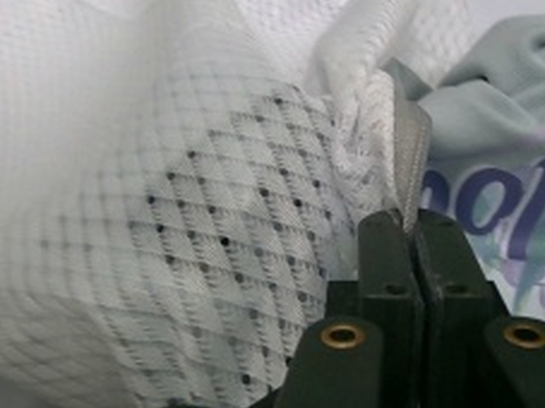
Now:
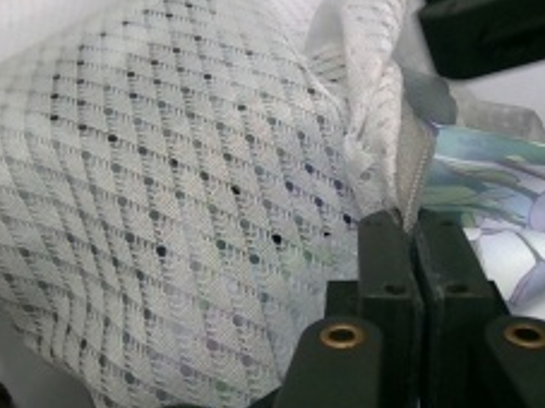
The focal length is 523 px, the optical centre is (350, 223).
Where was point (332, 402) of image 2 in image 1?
on the gripper
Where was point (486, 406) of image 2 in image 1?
on the gripper
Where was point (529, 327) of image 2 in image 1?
on the gripper
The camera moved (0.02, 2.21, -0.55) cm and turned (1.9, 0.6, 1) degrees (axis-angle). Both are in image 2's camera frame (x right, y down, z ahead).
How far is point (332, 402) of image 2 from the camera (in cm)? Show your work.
In image 1: it moves with the camera, so can't triangulate
Depth by eye: about 5.9 cm
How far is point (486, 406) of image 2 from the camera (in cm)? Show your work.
In image 1: it moves with the camera, so can't triangulate
Depth by eye: about 7.0 cm
